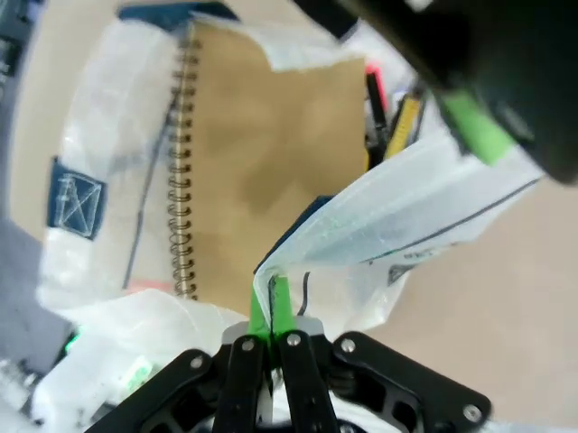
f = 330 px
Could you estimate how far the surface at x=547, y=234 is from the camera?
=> Around 0.312 m
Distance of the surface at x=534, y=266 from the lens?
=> Around 0.324 m
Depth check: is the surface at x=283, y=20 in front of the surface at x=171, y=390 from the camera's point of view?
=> No
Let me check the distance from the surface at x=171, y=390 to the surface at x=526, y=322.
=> Around 0.445 m
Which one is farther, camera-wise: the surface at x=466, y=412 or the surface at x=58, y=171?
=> The surface at x=58, y=171
